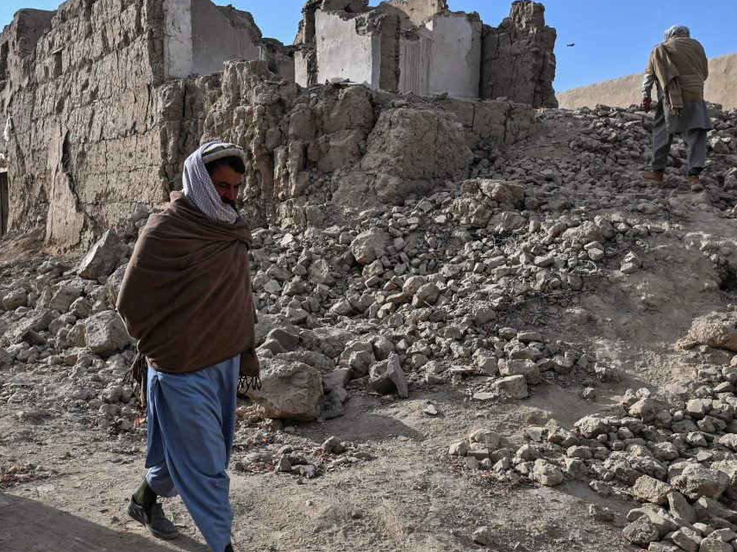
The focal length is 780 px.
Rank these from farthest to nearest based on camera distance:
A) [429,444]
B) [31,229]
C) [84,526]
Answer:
1. [31,229]
2. [429,444]
3. [84,526]

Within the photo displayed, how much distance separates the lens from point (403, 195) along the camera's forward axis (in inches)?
263

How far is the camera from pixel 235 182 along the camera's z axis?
8.94 feet

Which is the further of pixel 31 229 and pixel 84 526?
pixel 31 229

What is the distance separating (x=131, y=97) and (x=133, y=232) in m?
1.98

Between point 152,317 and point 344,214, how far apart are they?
4057 mm

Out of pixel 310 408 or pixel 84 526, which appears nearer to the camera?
pixel 84 526

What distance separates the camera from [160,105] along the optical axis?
7.86 metres

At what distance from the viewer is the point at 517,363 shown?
4290 millimetres

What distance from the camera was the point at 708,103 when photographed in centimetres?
835

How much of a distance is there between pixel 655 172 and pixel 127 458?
4690 mm

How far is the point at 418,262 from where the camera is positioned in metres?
5.68

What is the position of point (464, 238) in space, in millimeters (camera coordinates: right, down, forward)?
(696, -277, 5867)

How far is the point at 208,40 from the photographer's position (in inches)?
361

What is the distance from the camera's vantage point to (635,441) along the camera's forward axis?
12.2 ft

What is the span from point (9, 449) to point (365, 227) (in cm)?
329

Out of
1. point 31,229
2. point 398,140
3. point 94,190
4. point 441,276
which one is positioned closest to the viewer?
point 441,276

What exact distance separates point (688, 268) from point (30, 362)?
4.47m

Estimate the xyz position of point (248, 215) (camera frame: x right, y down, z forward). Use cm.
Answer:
(-114, -57, 731)

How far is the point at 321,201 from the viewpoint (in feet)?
22.6

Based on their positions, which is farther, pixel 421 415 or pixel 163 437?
pixel 421 415

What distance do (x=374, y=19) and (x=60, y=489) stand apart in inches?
320

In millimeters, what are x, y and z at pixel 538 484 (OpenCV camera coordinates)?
(743, 921, 3482)
